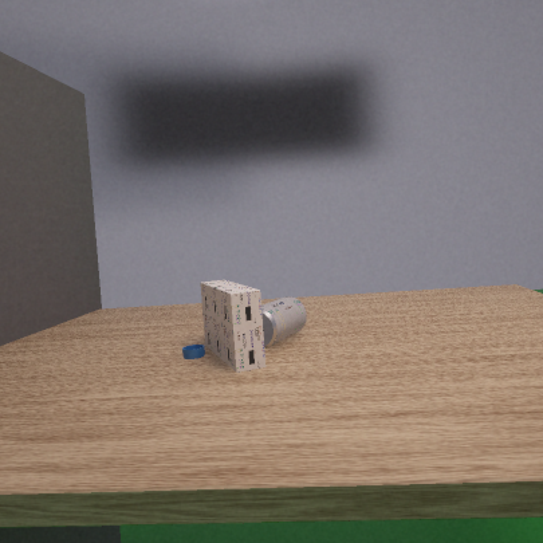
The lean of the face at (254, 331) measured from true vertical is 0 degrees.
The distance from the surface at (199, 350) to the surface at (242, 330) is 127mm.
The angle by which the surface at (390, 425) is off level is 0 degrees.
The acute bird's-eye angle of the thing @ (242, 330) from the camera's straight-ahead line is 20 degrees.
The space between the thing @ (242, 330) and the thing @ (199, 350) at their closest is 14mm.
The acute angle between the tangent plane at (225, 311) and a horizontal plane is 90 degrees.
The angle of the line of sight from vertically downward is 85 degrees.
